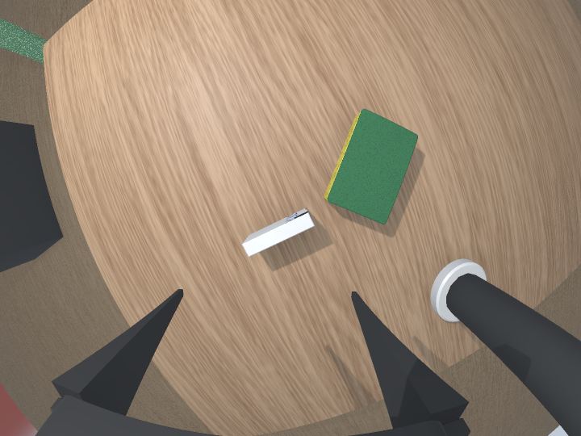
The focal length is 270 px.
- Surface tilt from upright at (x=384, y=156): 90 deg
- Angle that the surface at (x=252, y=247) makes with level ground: 0 deg
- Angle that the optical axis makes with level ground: 82 deg
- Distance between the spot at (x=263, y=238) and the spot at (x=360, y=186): 112 millimetres
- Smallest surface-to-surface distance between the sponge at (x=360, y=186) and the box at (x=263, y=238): 23 millimetres
